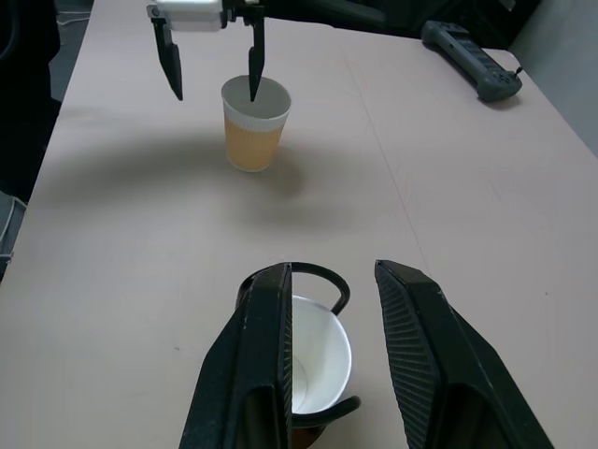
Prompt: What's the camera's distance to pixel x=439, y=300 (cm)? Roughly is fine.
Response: The camera is 7 centimetres from pixel x=439, y=300.

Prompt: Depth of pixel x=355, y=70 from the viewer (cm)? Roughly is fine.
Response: 61 centimetres or so.

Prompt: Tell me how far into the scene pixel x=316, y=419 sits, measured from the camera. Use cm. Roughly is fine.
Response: The camera is 18 centimetres from pixel x=316, y=419.

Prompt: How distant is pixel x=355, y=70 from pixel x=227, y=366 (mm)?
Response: Looks like 630 millimetres.

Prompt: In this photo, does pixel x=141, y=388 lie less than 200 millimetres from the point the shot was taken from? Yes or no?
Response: no

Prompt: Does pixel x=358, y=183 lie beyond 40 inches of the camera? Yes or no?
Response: no

